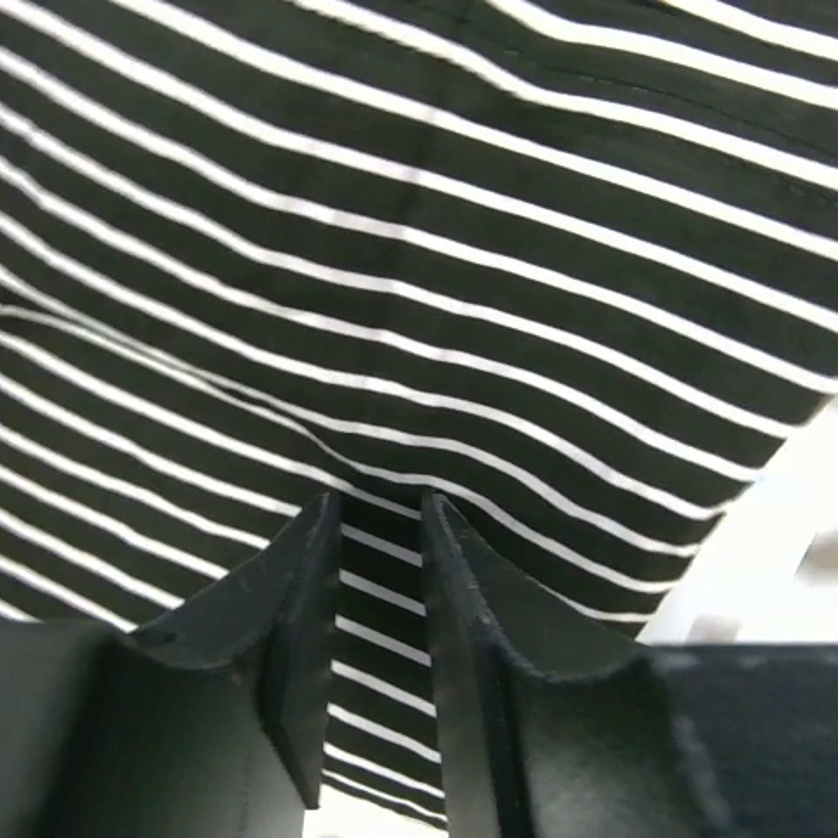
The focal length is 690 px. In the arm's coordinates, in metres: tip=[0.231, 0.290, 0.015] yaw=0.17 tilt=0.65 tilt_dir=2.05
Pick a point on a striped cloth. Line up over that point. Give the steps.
Striped cloth: pixel (540, 261)
Where the gripper would land: (379, 512)
Error right in the image ≈ 0.031 m
Error up in the image ≈ 0.053 m
Image right, in the arm's axes = (cos(yaw), sin(yaw)) = (cos(0.17), sin(0.17)) = (0.986, 0.169)
Image up, in the arm's axes = (-sin(yaw), cos(yaw)) = (-0.169, 0.986)
Move = error right × image right + error up × image up = 0.031 × (0.986, 0.169) + 0.053 × (-0.169, 0.986) = (0.022, 0.057) m
Target = tip + move = (0.231, 0.290) + (0.022, 0.057) = (0.253, 0.347) m
Distance to move = √(0.022² + 0.057²) = 0.061 m
Lined up already (within 0.02 m)? 0.061 ≥ 0.02, so no
